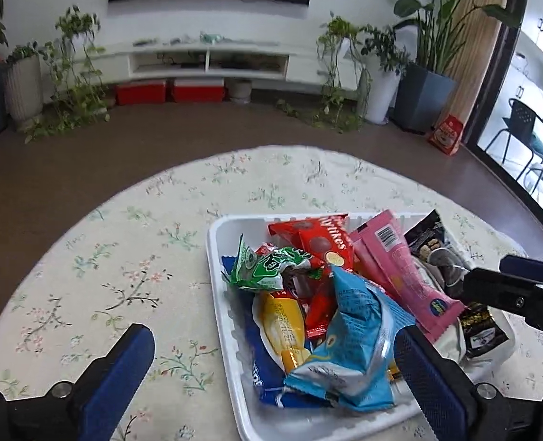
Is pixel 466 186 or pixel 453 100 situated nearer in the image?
pixel 466 186

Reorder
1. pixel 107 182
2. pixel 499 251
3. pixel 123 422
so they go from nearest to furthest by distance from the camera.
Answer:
pixel 123 422, pixel 499 251, pixel 107 182

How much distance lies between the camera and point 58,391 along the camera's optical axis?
56mm

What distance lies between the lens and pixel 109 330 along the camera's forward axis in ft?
0.617

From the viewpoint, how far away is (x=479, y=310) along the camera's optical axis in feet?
0.626

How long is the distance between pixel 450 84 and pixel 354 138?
992 mm

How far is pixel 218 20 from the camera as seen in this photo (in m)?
1.623

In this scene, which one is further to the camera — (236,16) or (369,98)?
(369,98)

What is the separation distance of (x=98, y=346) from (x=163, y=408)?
0.068 m

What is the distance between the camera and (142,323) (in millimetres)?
199

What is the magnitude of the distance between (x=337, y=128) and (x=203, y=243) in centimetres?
170.3

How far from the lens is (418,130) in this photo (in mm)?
2046

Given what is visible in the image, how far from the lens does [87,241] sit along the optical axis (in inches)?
9.77

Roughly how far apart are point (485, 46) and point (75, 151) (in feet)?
9.593

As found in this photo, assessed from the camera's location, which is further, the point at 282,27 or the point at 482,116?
the point at 482,116

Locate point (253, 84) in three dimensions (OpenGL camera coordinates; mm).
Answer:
(-131, 974, -1944)

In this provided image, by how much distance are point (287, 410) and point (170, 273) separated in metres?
0.147

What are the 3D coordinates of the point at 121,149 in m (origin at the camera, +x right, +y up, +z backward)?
(-0.730, 0.362, -1.281)

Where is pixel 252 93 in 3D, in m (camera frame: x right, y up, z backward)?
(-0.141, 0.924, -1.998)

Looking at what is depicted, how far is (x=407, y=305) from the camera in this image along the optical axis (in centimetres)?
19.6

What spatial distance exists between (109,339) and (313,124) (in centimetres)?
175.9

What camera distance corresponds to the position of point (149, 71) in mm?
1585

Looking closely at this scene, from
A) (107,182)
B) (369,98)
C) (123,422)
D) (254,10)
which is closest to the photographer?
(123,422)
